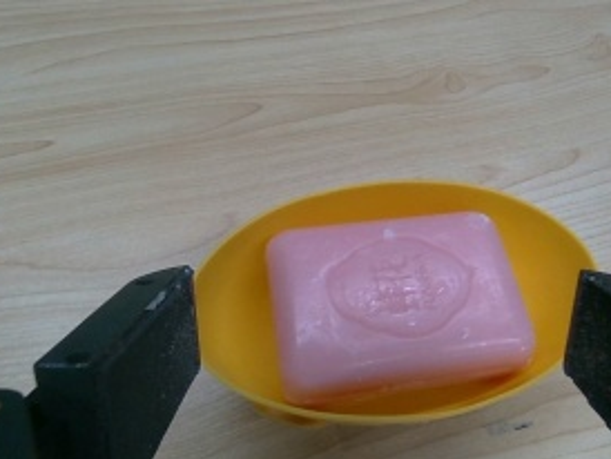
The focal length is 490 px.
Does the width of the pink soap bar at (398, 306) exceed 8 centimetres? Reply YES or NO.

NO.

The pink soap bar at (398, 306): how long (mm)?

Around 73 millimetres.

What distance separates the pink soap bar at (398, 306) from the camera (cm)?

Around 14 centimetres.

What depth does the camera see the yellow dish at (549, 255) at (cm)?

Around 16 centimetres.

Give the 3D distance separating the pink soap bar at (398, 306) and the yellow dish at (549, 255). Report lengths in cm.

Around 6 centimetres.

